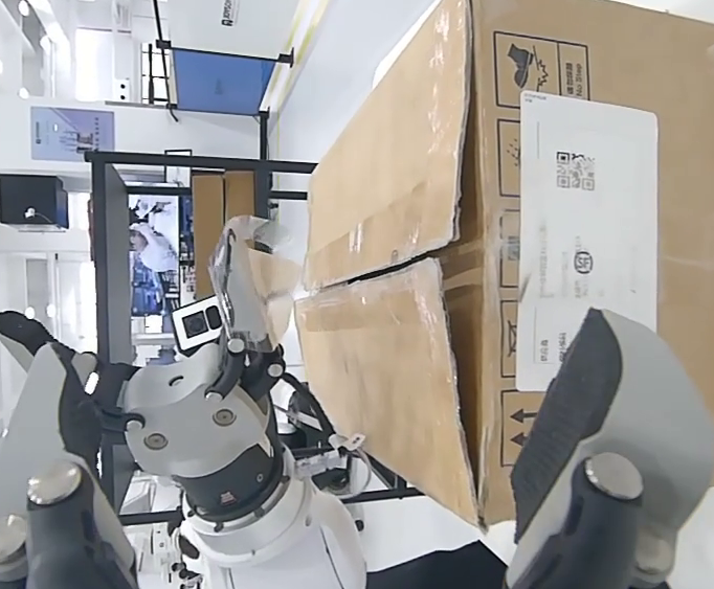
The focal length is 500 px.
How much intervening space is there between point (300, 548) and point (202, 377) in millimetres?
140

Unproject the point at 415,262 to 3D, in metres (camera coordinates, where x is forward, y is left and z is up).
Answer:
(0.278, -0.031, 0.016)

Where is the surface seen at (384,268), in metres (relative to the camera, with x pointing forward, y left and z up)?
(0.314, -0.017, 0.014)

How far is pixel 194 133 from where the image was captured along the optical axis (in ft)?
11.79

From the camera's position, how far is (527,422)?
0.23 meters

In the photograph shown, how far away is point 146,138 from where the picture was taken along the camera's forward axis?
11.612 feet

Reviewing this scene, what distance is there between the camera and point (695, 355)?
25.2cm

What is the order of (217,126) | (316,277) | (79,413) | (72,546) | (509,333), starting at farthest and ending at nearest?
(217,126) → (316,277) → (509,333) → (79,413) → (72,546)

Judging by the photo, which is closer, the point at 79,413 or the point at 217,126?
the point at 79,413

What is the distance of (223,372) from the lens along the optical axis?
0.26 m

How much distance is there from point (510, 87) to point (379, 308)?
0.15 metres

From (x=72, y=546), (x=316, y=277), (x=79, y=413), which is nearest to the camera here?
(x=72, y=546)

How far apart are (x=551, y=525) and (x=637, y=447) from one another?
0.02m

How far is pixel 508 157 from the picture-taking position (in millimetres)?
223

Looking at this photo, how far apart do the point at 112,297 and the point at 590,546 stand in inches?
42.58

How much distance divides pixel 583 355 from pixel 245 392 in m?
0.21

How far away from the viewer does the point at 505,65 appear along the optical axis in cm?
22.3

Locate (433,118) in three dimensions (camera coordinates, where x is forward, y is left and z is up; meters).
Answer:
(0.246, -0.037, 0.084)

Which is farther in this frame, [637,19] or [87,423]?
[637,19]

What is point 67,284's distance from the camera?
522.7cm

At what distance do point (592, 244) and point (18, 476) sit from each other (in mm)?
231

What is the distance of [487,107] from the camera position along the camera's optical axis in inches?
8.68

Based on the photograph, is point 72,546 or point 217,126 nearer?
point 72,546
